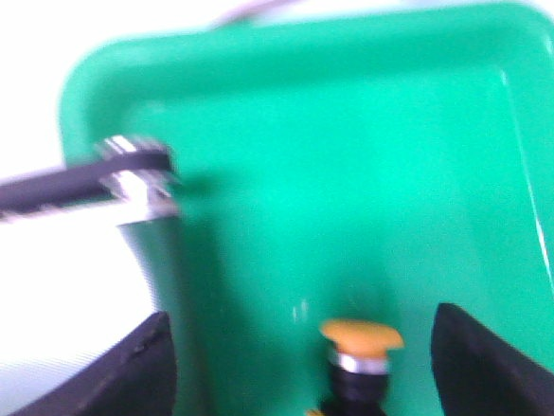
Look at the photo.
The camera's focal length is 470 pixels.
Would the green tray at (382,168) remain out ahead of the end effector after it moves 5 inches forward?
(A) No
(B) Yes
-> B
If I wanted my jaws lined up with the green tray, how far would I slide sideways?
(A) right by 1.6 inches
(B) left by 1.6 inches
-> A
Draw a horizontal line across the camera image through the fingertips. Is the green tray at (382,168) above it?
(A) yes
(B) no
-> A
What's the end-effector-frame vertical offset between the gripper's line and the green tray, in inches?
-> up by 0.2 inches
